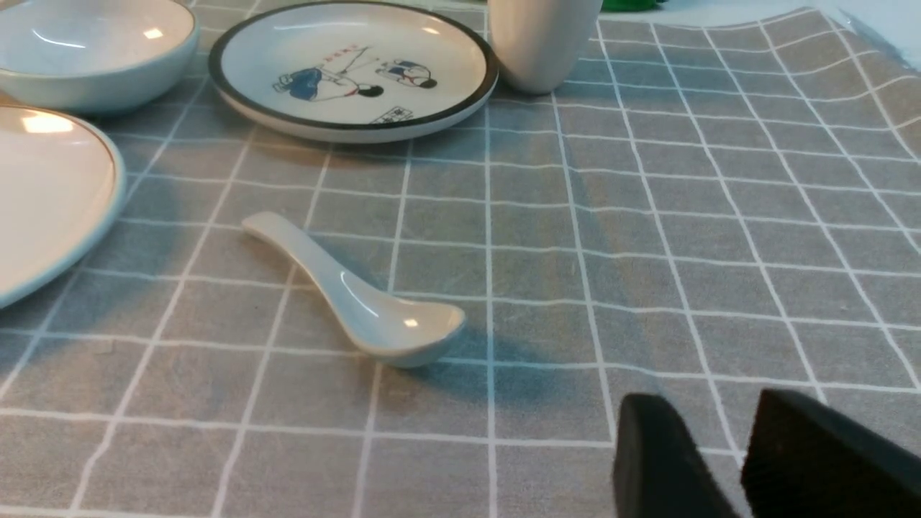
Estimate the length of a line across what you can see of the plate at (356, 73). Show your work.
Real size ≈ 18.4 cm
Edges: (210, 72), (497, 72)
Size in pixels = 497 - 210 = 287 px
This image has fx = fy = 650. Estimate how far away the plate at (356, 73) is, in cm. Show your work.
Depth = focal length * real size / size in pixels = 650 * 18.4 / 287 = 41.7 cm
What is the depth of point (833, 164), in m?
0.432
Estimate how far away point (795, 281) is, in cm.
34.3
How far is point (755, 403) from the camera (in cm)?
28.2
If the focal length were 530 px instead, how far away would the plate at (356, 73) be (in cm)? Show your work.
Depth = focal length * real size / size in pixels = 530 * 18.4 / 287 = 34.0 cm
